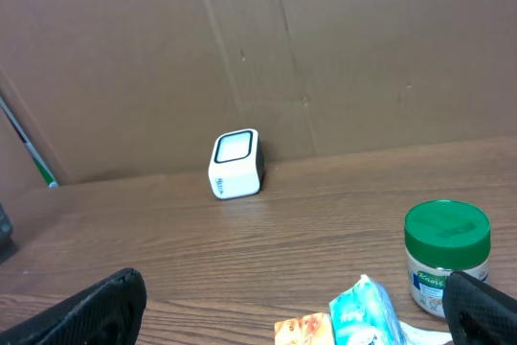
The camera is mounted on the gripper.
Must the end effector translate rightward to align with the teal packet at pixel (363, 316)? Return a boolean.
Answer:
true
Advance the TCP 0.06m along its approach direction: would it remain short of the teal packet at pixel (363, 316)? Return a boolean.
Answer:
true
